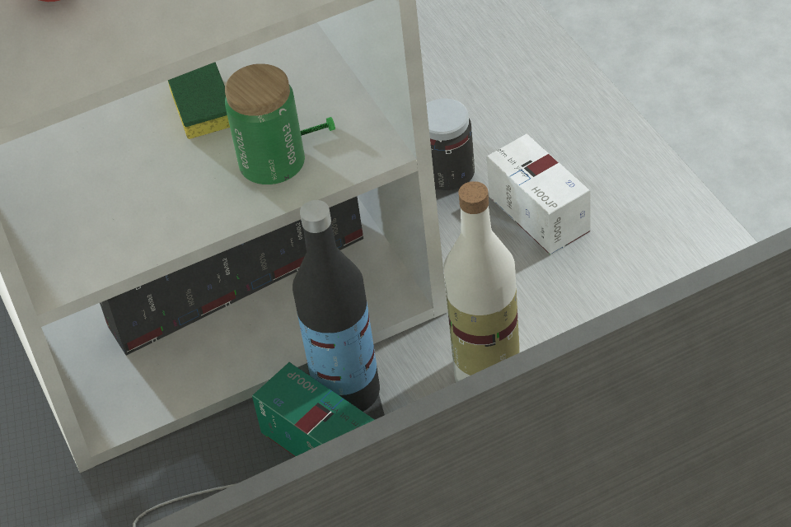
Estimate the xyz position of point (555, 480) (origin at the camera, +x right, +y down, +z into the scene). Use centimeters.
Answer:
(14.3, 19.4, 154.8)

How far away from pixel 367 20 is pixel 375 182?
0.557 ft

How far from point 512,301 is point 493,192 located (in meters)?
0.31

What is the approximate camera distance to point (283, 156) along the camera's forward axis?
1.80 meters

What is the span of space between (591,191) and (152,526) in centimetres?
96.2

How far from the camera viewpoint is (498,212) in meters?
2.14

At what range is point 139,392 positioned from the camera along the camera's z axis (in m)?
1.98

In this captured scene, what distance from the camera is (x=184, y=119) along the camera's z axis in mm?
1873

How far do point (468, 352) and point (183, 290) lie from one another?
34.6cm

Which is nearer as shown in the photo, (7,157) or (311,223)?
(311,223)

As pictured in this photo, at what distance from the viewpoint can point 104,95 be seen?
1.59 metres

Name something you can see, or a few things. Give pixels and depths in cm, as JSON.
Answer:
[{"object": "sponge", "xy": [200, 100], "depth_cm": 189.1}, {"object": "jar", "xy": [451, 143], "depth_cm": 210.8}]

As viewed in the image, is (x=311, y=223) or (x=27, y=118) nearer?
(x=27, y=118)

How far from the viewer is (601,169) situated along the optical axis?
217.5cm

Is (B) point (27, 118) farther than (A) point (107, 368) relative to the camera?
No

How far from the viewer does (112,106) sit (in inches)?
76.17

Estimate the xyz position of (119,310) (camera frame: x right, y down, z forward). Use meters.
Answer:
(-0.313, 0.054, 1.963)

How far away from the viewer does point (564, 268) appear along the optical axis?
207.3 cm
